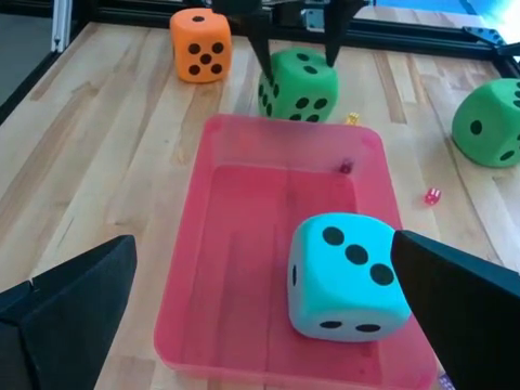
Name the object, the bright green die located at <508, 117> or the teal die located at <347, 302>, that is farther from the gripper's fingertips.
the bright green die
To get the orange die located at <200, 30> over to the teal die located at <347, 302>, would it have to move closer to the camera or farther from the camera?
closer
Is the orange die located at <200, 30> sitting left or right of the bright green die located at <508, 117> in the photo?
left
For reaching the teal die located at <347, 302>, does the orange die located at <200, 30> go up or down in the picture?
down
